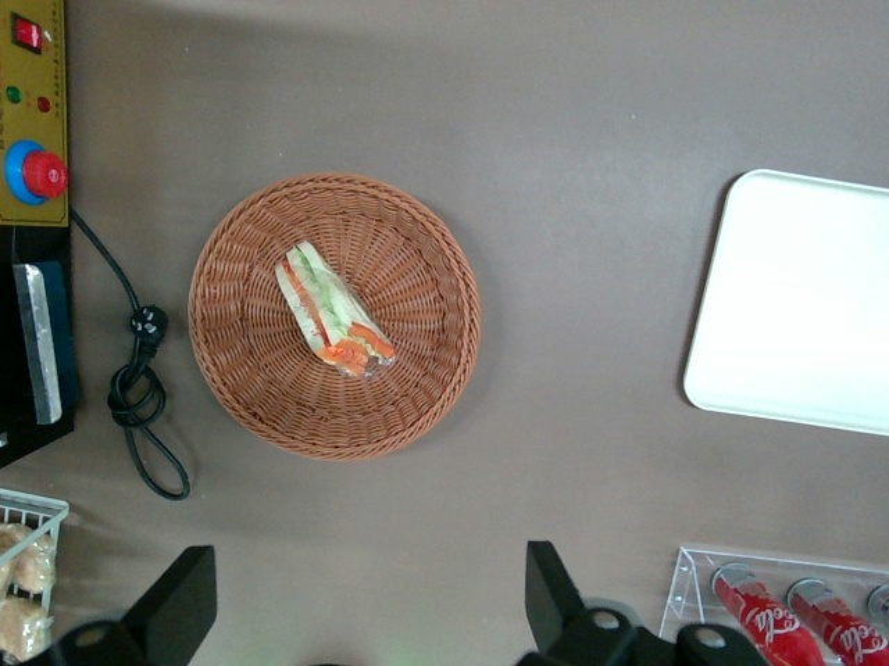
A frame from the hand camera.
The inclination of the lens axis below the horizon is 80 degrees.
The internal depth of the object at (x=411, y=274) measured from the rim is 4.4 cm.
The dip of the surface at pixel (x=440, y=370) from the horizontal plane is 53 degrees.
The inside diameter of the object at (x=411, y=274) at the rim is 27.5 cm.
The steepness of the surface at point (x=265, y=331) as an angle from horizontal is 2 degrees.
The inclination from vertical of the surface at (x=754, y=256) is 90 degrees.
